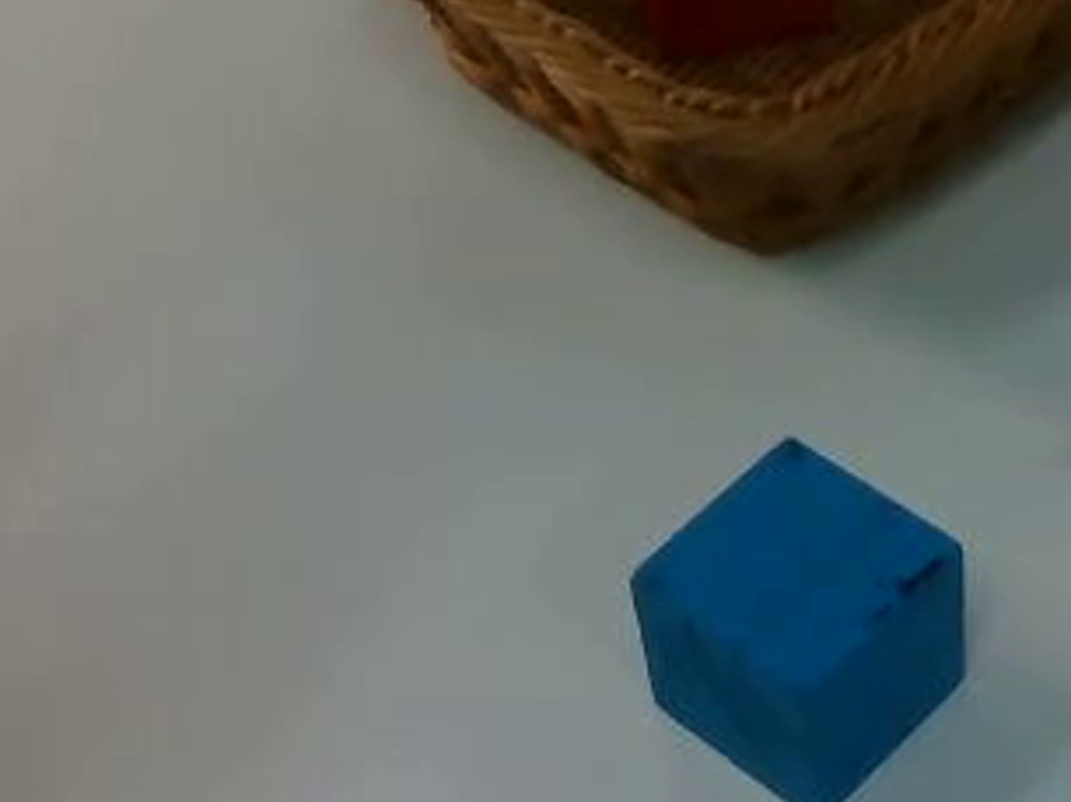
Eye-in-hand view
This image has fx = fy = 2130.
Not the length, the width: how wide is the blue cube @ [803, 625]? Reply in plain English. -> About 67mm, judging by the image.
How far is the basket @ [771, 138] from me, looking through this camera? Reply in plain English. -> Close to 493mm.
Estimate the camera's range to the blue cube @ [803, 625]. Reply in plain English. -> About 420mm.
